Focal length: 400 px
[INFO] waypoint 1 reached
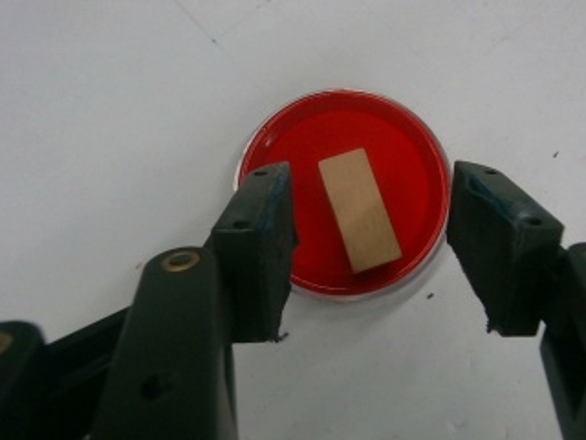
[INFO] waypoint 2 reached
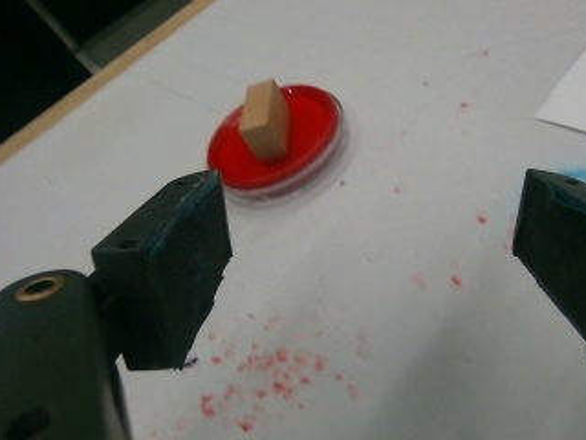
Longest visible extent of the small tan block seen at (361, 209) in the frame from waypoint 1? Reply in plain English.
1.3 inches, roughly.
